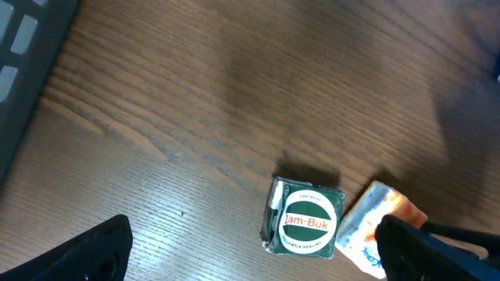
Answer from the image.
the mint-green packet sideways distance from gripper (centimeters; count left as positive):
-4.6
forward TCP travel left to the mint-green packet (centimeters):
10.0
